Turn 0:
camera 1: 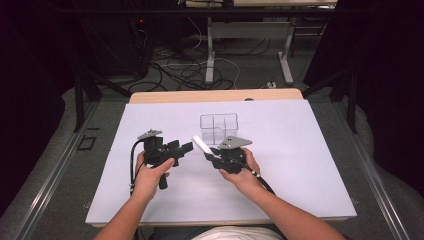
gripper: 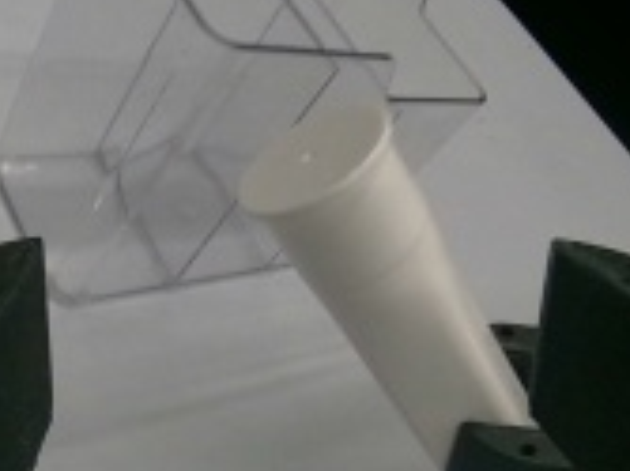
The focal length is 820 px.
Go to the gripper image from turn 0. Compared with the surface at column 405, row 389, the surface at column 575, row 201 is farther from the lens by 33 cm.
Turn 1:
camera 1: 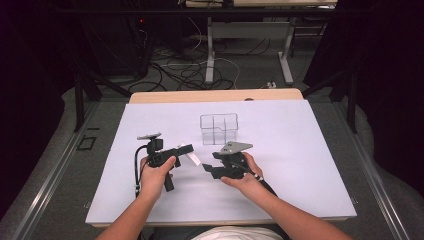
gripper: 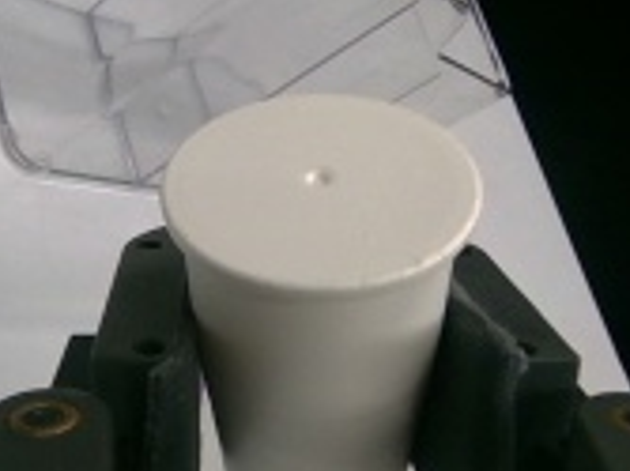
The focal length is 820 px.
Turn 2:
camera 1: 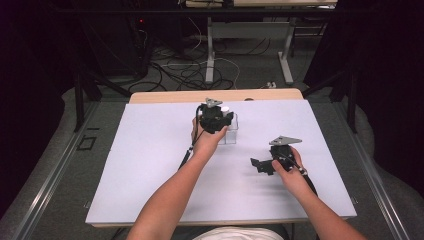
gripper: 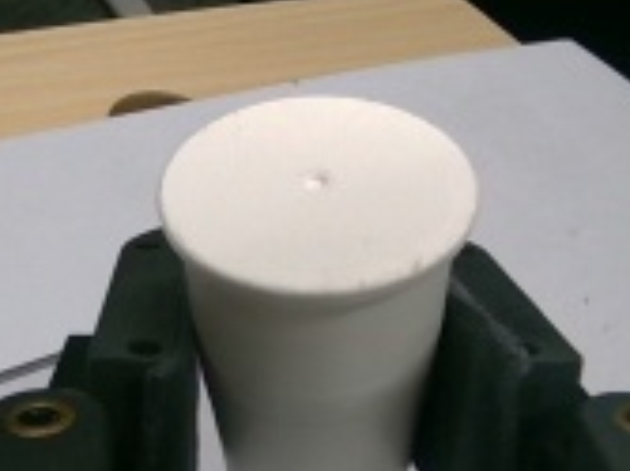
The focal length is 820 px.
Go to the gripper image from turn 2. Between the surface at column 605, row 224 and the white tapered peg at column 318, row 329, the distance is 31 cm.
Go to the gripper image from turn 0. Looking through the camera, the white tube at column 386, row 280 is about 14 cm away.
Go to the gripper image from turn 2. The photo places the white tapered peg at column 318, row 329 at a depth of 8 cm.
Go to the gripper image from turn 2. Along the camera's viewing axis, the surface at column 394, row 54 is 45 cm out.
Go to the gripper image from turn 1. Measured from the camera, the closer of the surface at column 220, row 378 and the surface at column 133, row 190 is the surface at column 220, row 378.
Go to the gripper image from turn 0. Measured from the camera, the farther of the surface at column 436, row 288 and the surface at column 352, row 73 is the surface at column 352, row 73.
